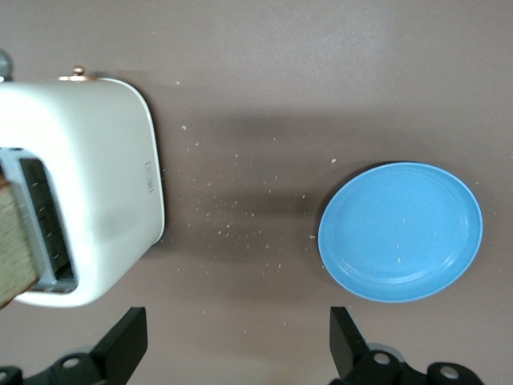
**Question:** Is the TCP nearer the toaster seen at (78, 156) or the blue plate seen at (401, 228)?
**Answer:** the toaster

